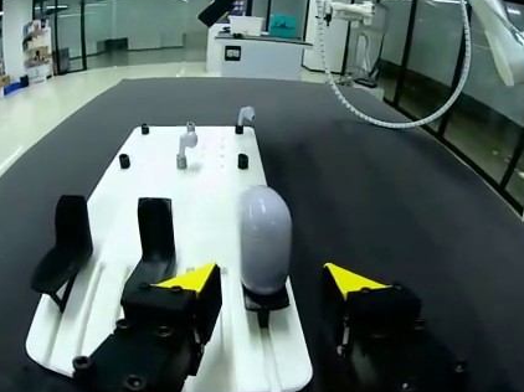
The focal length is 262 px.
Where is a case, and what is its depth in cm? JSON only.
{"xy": [265, 237], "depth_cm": 10.1}
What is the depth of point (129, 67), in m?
4.051
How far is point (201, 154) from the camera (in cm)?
26.9
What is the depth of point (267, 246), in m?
0.102
